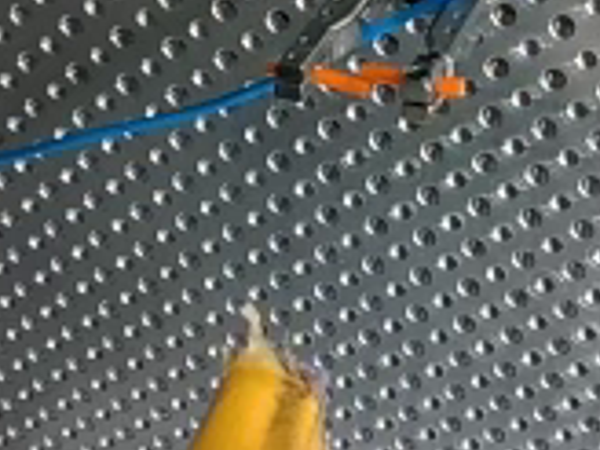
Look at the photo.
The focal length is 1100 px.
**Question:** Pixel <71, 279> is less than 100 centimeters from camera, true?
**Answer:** Yes

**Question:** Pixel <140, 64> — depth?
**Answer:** 42.9 centimeters

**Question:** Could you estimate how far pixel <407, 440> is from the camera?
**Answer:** 50.4 centimeters

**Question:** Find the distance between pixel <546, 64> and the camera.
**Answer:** 36.8 centimeters

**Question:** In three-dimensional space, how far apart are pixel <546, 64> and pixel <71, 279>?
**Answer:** 24.6 centimeters

